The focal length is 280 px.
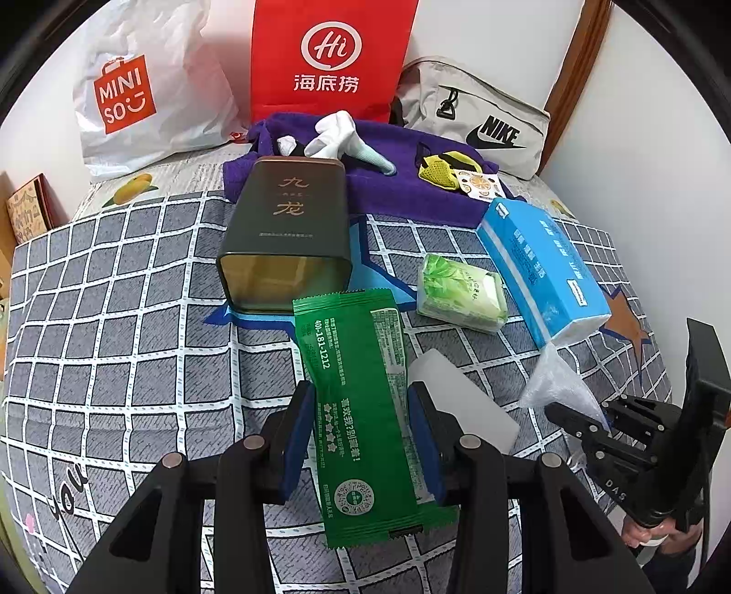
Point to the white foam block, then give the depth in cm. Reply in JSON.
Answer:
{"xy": [462, 402], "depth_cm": 14.9}

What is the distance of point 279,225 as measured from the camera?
15.5cm

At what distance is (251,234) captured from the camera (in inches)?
5.83

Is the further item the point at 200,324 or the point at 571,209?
the point at 571,209

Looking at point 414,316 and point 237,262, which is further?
point 414,316

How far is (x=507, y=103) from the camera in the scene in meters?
0.359

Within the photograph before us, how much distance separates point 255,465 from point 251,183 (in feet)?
0.599

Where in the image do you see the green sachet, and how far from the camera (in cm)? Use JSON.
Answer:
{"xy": [361, 411], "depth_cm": 11.7}

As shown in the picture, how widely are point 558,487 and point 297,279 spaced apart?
0.529 feet

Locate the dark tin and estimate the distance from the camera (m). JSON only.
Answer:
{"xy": [283, 238], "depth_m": 0.150}

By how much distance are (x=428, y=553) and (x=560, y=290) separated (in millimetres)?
218

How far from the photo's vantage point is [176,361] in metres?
0.155

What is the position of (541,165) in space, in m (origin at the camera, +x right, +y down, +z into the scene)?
(0.520, -0.438, 0.598)

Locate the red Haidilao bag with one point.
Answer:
(329, 60)

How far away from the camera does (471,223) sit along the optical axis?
11.31 inches

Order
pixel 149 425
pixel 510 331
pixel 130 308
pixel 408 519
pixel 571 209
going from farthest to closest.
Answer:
pixel 571 209, pixel 510 331, pixel 130 308, pixel 149 425, pixel 408 519

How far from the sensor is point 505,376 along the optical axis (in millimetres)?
196

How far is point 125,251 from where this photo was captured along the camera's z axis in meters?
0.186

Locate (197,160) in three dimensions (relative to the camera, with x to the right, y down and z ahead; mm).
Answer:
(-223, -214, 291)

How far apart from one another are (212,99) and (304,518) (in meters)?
0.454

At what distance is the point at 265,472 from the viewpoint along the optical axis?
6.8 cm
